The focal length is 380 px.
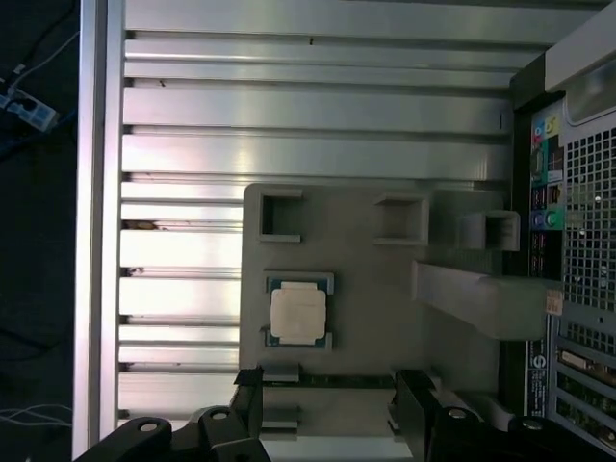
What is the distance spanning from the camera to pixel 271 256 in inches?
12.26

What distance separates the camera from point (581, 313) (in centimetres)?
24.8

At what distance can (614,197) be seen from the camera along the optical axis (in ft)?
0.737

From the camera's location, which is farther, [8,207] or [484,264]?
[8,207]

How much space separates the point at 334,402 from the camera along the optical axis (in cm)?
31.4

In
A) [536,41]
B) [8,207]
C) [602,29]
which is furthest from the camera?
[8,207]

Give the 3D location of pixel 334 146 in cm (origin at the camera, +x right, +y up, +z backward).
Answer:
(2.2, 7.5, -32.0)

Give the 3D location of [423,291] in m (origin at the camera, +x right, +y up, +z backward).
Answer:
(0.089, -0.043, -0.293)

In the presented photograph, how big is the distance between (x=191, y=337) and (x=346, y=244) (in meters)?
0.151

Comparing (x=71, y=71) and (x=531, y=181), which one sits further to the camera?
(x=71, y=71)

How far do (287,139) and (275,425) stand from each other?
0.748 feet

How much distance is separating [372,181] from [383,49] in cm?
11.3

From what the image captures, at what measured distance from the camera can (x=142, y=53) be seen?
1.033ft

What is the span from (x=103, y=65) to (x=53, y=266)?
1.000m

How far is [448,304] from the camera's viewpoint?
0.798ft

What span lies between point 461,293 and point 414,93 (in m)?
0.187

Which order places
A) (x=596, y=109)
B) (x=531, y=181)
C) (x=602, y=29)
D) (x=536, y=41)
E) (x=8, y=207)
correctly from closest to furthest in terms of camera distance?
1. (x=602, y=29)
2. (x=596, y=109)
3. (x=531, y=181)
4. (x=536, y=41)
5. (x=8, y=207)

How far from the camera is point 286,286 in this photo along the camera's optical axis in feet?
0.980

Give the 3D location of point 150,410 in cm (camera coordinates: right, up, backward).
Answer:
(-13.2, -14.7, -31.7)

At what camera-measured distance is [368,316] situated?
31.4cm

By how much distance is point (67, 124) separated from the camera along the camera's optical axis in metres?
1.103

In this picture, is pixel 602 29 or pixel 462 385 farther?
pixel 462 385

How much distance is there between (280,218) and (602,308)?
8.93 inches
